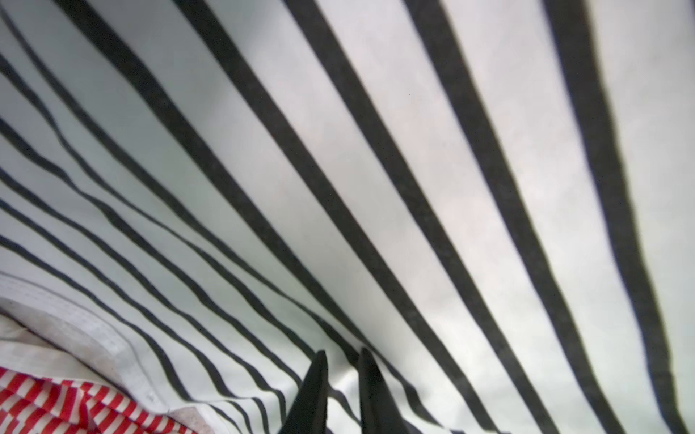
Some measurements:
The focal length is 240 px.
- Break down the path from the hand to the striped cloth @ 288,178 into its three gripper-frame parts.
- Left by 1.4 cm, up by 6.8 cm, forward by 0.3 cm
